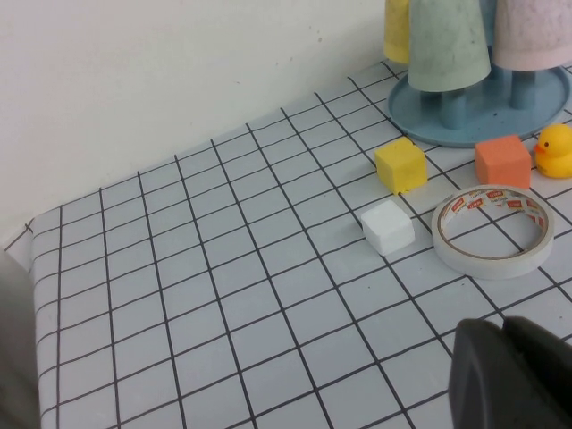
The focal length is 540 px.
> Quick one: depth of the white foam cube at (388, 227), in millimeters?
446 mm
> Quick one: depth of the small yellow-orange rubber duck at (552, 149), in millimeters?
463 mm
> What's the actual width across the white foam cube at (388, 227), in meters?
0.040 m
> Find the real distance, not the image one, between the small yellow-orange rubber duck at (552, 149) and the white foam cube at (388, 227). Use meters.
0.156 m
